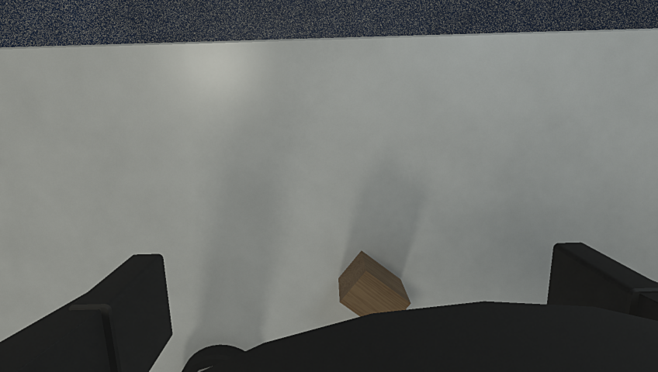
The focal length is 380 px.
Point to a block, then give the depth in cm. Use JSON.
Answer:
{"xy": [371, 287], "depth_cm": 34.2}

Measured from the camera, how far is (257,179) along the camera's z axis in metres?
0.373

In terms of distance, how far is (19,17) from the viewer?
94.2cm

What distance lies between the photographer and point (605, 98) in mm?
358

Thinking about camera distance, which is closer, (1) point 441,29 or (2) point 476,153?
(2) point 476,153

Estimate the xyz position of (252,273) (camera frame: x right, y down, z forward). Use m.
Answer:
(-0.079, 0.090, 0.392)

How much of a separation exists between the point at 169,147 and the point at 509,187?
333 mm

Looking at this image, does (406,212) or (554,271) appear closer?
(554,271)

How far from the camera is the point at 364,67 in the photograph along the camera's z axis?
352 millimetres

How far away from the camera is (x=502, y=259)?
15.33 inches

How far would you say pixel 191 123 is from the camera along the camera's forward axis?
14.27 inches

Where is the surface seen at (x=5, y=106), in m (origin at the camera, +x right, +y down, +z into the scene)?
(-0.305, -0.075, 0.359)

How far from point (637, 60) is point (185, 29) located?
91.6cm

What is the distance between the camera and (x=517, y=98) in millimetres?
358

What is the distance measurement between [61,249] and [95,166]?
9.7cm

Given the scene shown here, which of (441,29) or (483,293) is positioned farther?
(441,29)

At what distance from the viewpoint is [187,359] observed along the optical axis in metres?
0.412

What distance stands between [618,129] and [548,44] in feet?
0.354
